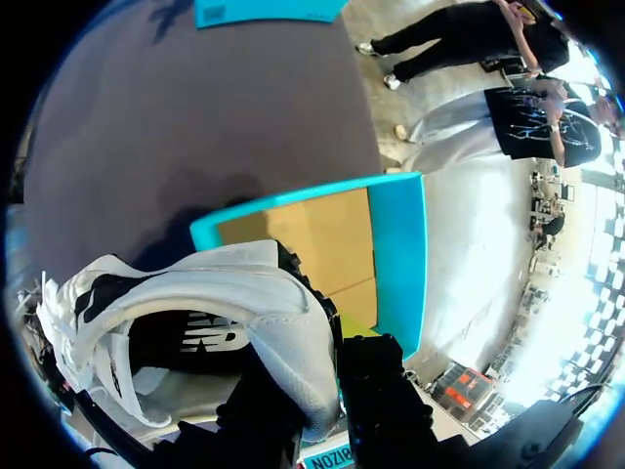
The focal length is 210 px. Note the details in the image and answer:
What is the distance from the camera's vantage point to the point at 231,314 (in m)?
0.07

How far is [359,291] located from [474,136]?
948 millimetres

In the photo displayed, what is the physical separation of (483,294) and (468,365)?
93.28 inches

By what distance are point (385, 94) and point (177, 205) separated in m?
1.56

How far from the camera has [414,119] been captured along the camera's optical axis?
1363 mm

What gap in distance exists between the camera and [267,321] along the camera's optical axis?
70 millimetres

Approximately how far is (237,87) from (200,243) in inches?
10.92

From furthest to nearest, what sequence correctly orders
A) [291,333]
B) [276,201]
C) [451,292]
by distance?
[451,292] > [276,201] > [291,333]

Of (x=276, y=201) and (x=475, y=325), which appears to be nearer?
(x=276, y=201)

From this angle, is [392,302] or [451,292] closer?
[392,302]

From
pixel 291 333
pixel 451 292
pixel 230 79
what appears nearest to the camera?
pixel 291 333

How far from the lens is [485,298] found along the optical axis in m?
2.82

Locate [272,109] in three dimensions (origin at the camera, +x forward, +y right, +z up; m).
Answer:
(0.291, -0.091, 0.222)

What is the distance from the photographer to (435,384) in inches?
109.53

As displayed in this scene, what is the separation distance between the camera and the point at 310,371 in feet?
0.21

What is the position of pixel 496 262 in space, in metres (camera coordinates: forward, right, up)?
(2.706, 3.010, -0.390)

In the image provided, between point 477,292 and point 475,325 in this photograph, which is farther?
point 475,325

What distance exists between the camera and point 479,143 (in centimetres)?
71.7

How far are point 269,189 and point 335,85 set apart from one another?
0.810 ft

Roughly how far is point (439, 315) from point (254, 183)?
2557mm

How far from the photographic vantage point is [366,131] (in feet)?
1.21

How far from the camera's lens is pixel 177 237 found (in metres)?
0.27

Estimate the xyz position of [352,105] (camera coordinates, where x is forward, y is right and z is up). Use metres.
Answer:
(0.344, 0.051, 0.269)
